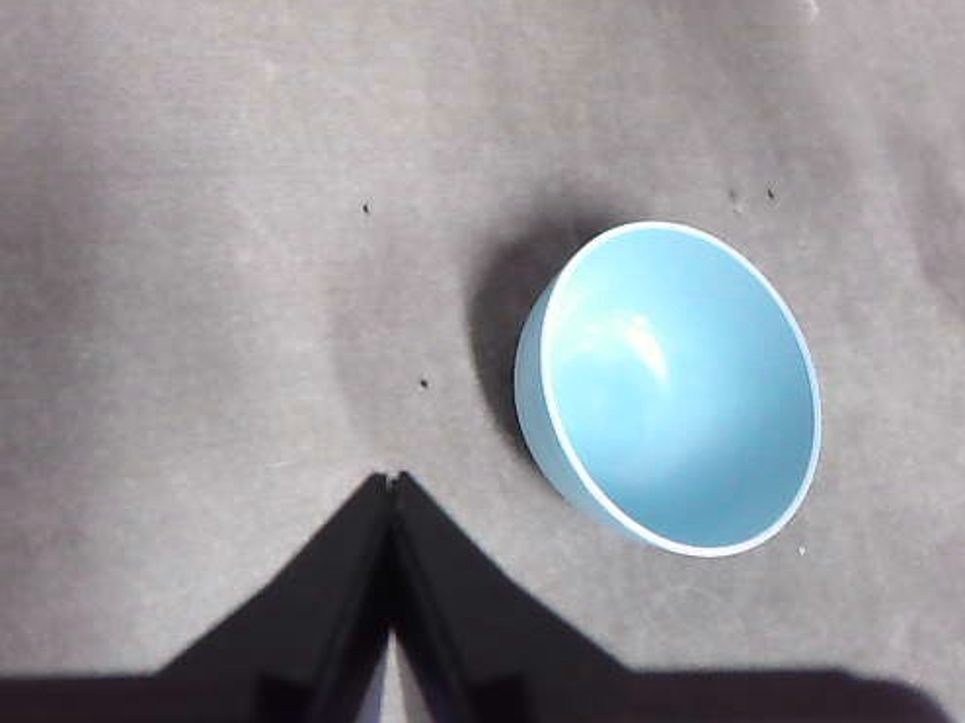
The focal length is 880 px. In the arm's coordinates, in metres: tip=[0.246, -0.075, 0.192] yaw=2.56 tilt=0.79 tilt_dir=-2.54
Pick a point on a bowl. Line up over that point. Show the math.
Bowl: pixel (671, 384)
Spot straight below the gripper: (190, 606)
Error right in the picture: about 0.188 m
Error up in the picture: about 0.090 m
Picture right, in the arm's axes = (cos(yaw), sin(yaw)) = (cos(2.56), sin(2.56)) = (-0.836, 0.549)
Picture up, in the arm's axes = (-sin(yaw), cos(yaw)) = (-0.549, -0.836)
Move = error right * picture right + error up * picture up = 0.188 * (-0.836, 0.549) + 0.090 * (-0.549, -0.836) = (-0.207, 0.028) m
Target = tip + move = (0.246, -0.075) + (-0.207, 0.028) = (0.039, -0.047) m
Distance to move = sqrt((-0.207)^2 + 0.028^2) = 0.209 m
Lined up before the move (within 0.02 m)? 0.209 >= 0.02, so no
